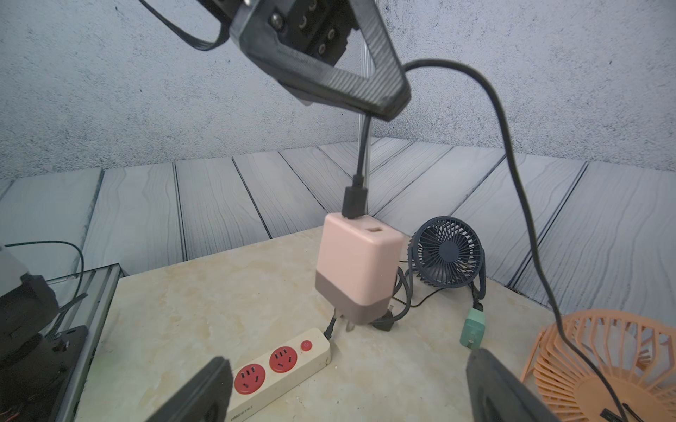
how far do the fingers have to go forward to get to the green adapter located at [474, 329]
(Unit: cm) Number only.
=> 18.2
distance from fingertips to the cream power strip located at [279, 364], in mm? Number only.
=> 251
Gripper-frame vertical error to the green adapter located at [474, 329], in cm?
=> down 18.9
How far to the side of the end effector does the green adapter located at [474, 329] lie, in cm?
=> right 19.4
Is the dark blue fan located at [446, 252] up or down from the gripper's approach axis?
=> down
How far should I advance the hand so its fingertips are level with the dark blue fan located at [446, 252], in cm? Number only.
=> 30.8
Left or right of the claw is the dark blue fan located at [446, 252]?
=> right
